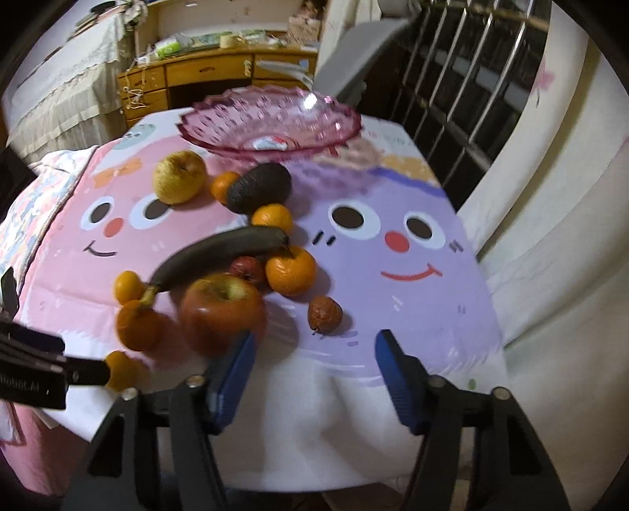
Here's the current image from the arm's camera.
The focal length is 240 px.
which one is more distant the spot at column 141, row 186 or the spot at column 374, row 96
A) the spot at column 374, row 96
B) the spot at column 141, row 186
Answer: A
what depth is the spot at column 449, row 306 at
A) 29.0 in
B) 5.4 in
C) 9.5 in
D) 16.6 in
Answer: C
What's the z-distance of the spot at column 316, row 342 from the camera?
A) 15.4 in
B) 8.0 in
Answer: B
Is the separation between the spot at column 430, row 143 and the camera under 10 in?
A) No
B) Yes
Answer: A
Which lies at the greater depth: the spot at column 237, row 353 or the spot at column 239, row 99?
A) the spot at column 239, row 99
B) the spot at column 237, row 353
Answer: A
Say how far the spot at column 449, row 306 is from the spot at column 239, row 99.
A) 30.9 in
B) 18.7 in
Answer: B
